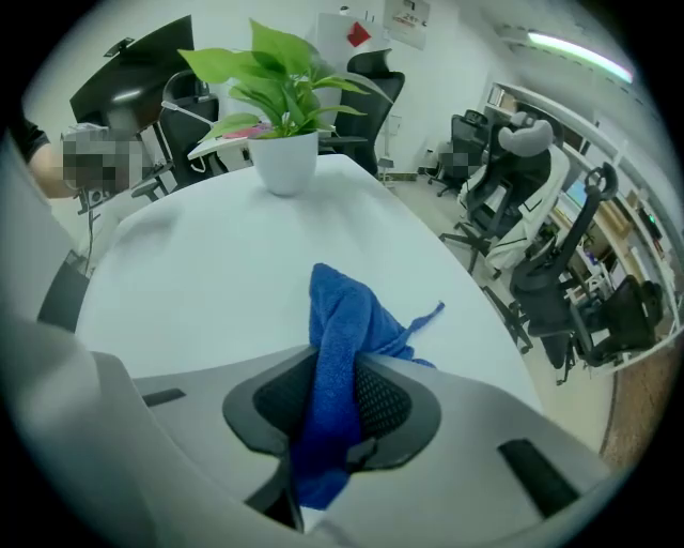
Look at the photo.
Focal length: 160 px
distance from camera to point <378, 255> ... 177 millimetres
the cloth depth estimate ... 98 millimetres
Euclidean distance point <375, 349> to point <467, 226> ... 1638 millimetres
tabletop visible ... yes
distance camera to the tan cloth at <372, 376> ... not visible
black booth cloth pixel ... black booth cloth not visible
